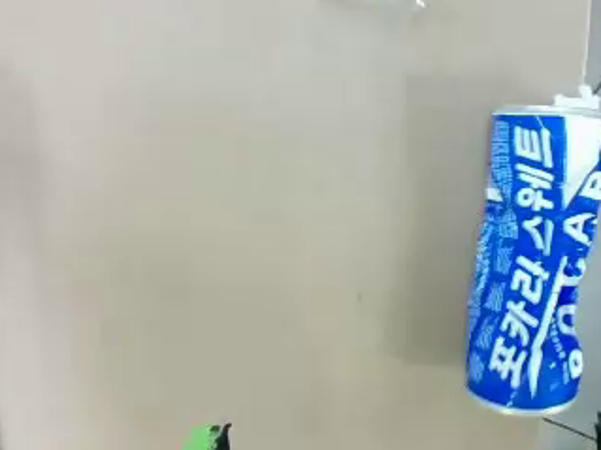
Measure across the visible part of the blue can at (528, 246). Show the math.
Real span ≈ 4.8 cm
Edge pixels: (479, 240), (588, 254)
Span in pixels = sqrt((588 - 479)^2 + (254 - 240)^2) = 110 px
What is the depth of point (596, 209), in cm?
27.1
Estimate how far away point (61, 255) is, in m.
0.29
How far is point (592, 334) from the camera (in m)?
1.31
